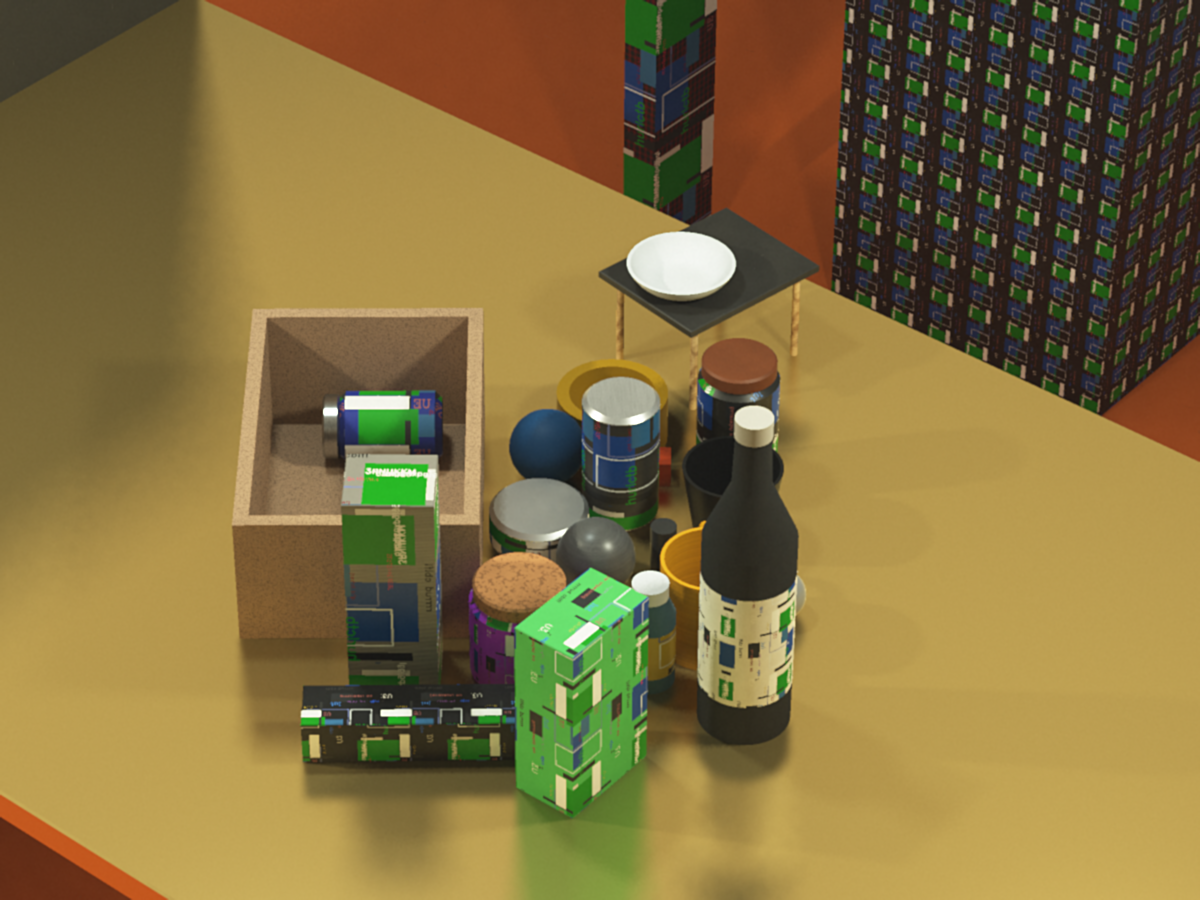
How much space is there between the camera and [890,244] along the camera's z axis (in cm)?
485.8

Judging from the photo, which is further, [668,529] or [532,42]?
[532,42]

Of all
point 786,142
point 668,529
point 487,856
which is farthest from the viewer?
point 786,142

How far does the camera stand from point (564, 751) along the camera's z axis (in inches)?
120.55

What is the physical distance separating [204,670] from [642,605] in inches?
15.99

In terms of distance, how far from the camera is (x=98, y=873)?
308.0 cm

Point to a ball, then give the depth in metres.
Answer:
[596,550], 3.270 metres

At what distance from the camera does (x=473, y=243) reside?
3724 millimetres

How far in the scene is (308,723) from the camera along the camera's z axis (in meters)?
3.125

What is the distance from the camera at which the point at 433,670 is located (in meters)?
3.184

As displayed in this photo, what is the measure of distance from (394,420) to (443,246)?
35.0 centimetres

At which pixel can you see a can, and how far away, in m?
[621,451], 3.324 m

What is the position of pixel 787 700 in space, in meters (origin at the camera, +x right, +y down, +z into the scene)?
(0.150, 0.201, 3.167)

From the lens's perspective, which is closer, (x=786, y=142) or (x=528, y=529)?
(x=528, y=529)

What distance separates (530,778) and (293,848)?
19.4 centimetres

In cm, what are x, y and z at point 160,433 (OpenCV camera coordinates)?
(-38.8, -1.5, 348.9)

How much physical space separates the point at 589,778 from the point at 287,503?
45.8cm

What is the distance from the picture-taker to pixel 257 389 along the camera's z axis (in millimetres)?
3341

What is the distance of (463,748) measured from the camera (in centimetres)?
314.3
